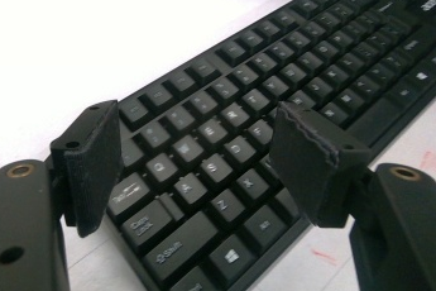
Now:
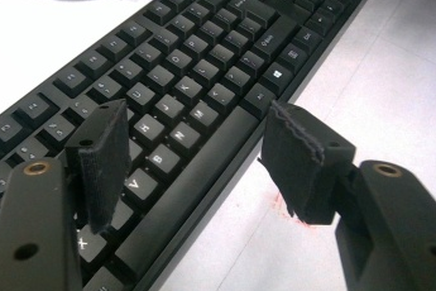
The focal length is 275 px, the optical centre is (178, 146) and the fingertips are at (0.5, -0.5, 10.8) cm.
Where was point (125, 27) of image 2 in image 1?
[277, 15]
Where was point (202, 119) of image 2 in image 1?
[349, 103]
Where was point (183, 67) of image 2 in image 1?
[330, 57]
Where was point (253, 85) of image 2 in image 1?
[397, 82]
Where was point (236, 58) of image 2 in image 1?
[379, 57]
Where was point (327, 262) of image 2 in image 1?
out of view
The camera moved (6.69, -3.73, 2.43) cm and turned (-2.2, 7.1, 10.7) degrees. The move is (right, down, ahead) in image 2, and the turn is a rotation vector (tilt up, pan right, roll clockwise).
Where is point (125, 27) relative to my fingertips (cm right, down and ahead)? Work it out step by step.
In image 1: (277, 15)
Lens distortion: small
Corrected for the turn = (277, 15) rotated by (2.2, -7.1, -10.7) degrees = (215, -7)
Parallax in x = 215 - 125 = 90 px
Pixels from centre = 215 - 178 = 37 px
Depth = (focal length * move right - pixels from centre * move ahead) / parallax = (275 * 6.69 - 37 * 2.43) / 90 = (1839.75 - 89.91) / 90 = 1749.84 / 90 = 19.4 cm
Right of the camera = (x - centre x) * depth / focal length = (125 - 178) * 19.4 / 275 = -3.7 cm
Down from the camera = (y - centre y) * depth / focal length = (27 - 146) * 19.4 / 275 = -8.4 cm
Offset = (right, down, depth) - fingertips = (-3.7, -8.4, 19.4) - (0.5, -0.5, 10.8) = (-4.2, -7.9, 8.6) cm
Would closing now pinch that exact spot? no
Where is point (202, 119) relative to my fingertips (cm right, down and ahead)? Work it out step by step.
In image 1: (349, 103)
Lens distortion: small
Corrected for the turn = (349, 103) rotated by (2.2, -7.1, -10.7) degrees = (295, 69)
Parallax in x = 295 - 202 = 93 px
Pixels from centre = 295 - 178 = 117 px
Depth = (focal length * move right - pixels from centre * move ahead) / parallax = (275 * 6.69 - 117 * 2.43) / 93 = (1839.75 - 284.31) / 93 = 1555.44 / 93 = 16.7 cm
Right of the camera = (x - centre x) * depth / focal length = (202 - 178) * 16.7 / 275 = 1.5 cm
Down from the camera = (y - centre y) * depth / focal length = (119 - 146) * 16.7 / 275 = -1.6 cm
Offset = (right, down, depth) - fingertips = (1.5, -1.6, 16.7) - (0.5, -0.5, 10.8) = (1.0, -1.1, 5.9) cm
Would closing now pinch that exact spot? no
